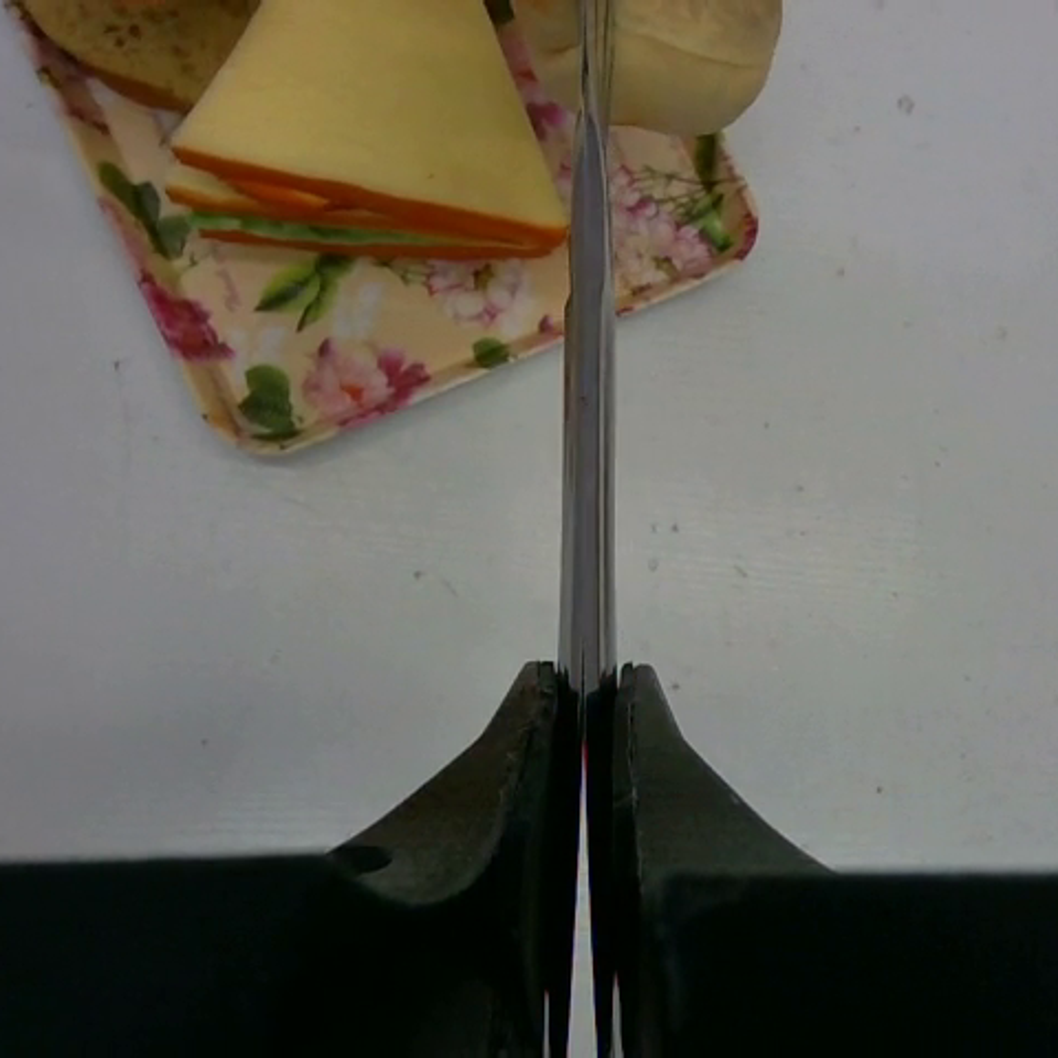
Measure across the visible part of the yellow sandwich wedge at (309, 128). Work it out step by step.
Physical size ≈ 10.2 cm
Opposite edges: (179, 128), (532, 128)
Apparent size = 532 − 179 = 353 px
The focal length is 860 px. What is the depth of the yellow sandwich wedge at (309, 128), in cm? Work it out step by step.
Distance from the camera = focal length × physical size / apparent size = 860 × 10.2 / 353 = 24.8 cm
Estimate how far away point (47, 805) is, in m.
0.274
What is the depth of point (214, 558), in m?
0.291
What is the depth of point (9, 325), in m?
0.285
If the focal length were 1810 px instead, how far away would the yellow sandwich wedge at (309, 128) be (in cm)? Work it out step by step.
Distance from the camera = focal length × physical size / apparent size = 1810 × 10.2 / 353 = 52.3 cm
